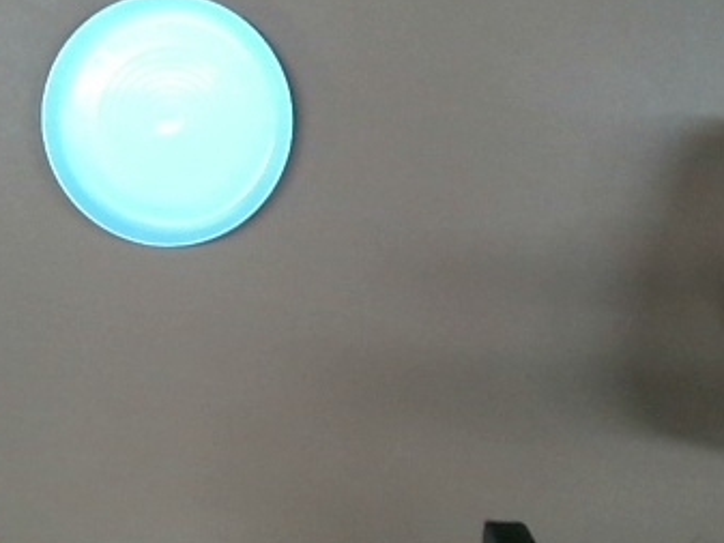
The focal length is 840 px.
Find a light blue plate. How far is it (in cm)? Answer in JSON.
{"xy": [164, 99], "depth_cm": 61.9}
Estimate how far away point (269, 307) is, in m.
0.650
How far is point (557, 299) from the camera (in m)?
0.650
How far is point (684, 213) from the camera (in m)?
0.642
